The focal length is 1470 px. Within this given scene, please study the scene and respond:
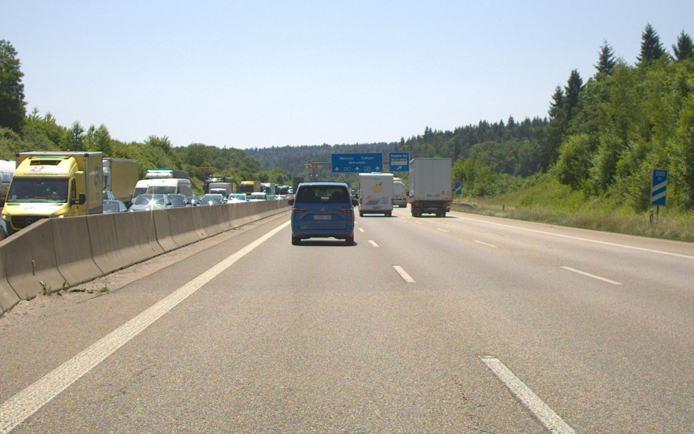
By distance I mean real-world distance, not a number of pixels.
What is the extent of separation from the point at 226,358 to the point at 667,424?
485cm

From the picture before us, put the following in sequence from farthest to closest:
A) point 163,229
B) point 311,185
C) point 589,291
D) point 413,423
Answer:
point 311,185
point 163,229
point 589,291
point 413,423

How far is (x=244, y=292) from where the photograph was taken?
2174 centimetres

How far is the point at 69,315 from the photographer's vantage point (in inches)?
703

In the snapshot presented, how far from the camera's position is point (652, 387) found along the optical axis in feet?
37.7

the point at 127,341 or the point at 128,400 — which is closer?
the point at 128,400

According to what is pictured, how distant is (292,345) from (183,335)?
1556 mm

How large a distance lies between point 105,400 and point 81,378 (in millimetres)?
1320

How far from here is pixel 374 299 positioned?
20586 millimetres

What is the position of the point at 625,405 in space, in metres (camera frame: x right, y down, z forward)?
(2.00, 1.34, 10.52)

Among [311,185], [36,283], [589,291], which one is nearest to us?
[36,283]

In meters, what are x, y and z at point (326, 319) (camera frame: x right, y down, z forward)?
(-0.24, 1.21, 17.34)

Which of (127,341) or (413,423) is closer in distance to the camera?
(413,423)

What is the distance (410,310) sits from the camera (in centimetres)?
1882

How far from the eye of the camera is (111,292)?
21801 mm

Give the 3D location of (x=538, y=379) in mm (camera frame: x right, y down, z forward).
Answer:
(1550, 1308, 11897)

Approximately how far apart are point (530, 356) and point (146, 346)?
371 centimetres

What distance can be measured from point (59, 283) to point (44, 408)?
11.4 metres

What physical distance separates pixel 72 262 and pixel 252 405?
45.2 feet

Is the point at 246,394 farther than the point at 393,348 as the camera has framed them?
No

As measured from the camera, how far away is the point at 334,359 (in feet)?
43.5

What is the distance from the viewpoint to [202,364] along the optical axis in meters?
12.8

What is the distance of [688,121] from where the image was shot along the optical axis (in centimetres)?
7276
